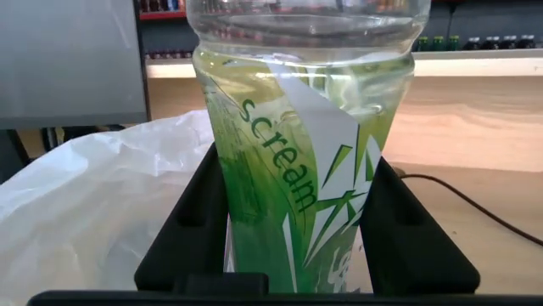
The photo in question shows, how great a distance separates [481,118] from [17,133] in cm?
71.0

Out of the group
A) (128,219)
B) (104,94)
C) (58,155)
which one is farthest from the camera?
(104,94)

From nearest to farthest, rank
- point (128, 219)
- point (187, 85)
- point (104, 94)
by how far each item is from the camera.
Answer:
point (128, 219) < point (104, 94) < point (187, 85)

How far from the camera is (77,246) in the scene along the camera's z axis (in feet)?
0.555

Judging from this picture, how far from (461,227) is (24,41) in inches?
23.08

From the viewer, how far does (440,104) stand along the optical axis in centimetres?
40.8

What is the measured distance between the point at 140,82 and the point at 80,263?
0.258 meters

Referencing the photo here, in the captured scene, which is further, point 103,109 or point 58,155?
point 103,109

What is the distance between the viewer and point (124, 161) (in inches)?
6.67

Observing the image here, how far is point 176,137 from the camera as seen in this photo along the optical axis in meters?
0.204

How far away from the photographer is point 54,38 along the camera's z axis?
0.359m

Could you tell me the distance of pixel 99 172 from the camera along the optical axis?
15.6 centimetres

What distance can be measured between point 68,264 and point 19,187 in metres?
0.068

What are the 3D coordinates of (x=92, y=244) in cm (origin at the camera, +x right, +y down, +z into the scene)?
(-11.8, 6.0, 18.2)

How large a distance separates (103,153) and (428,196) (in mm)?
374

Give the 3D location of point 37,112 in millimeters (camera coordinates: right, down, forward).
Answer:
(-318, -55, 376)

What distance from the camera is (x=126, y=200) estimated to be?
0.189 metres

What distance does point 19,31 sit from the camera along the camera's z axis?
357 millimetres

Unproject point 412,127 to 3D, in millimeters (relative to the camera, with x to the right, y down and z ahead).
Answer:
(221, -39, 430)

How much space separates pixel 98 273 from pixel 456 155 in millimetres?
482

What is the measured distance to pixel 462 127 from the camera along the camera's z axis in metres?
0.414

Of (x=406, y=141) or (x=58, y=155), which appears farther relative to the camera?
(x=406, y=141)

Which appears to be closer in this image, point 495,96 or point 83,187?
point 83,187
